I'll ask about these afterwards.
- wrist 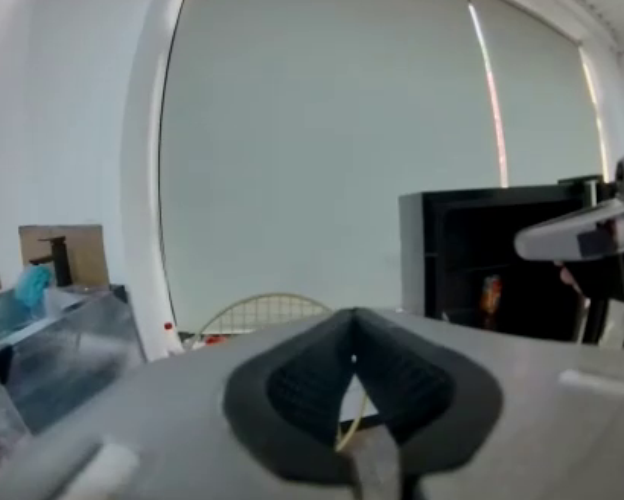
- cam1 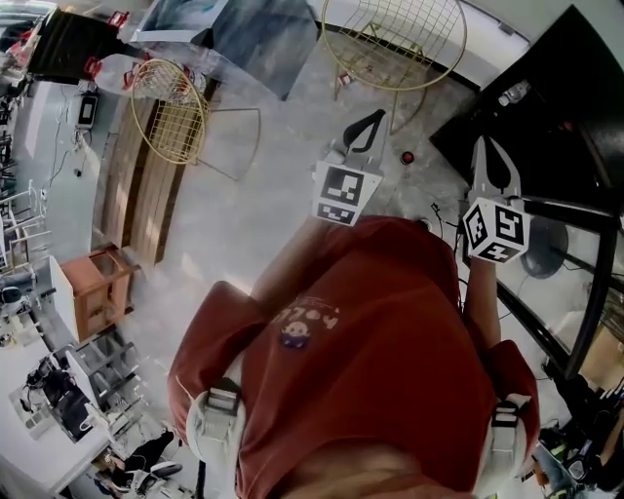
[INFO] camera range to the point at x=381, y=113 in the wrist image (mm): 813
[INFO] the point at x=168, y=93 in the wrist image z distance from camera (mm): 749
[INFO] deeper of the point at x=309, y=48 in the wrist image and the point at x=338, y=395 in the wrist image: point at x=309, y=48 in the wrist image
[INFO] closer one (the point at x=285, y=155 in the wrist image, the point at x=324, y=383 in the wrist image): point at x=324, y=383 in the wrist image
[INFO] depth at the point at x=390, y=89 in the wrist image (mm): 786
